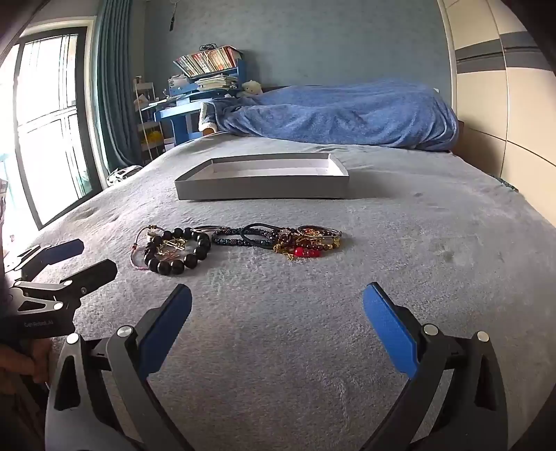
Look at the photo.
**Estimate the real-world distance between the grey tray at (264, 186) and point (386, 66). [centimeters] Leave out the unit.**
181.6

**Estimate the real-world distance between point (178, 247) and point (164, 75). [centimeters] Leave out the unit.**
239.6

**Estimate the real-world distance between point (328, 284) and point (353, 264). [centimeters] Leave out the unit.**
3.7

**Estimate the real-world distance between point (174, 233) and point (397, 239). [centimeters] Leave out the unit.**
26.8

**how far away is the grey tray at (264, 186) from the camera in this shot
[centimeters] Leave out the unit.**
32.3

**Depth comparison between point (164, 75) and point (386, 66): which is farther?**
point (164, 75)

